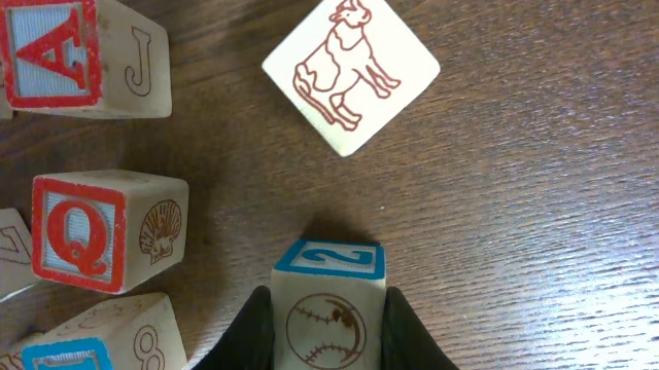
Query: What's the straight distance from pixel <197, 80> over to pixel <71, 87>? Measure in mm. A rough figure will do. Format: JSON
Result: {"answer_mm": 37}
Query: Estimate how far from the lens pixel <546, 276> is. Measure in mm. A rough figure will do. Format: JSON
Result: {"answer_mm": 104}
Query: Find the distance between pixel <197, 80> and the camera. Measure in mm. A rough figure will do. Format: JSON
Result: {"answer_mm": 115}
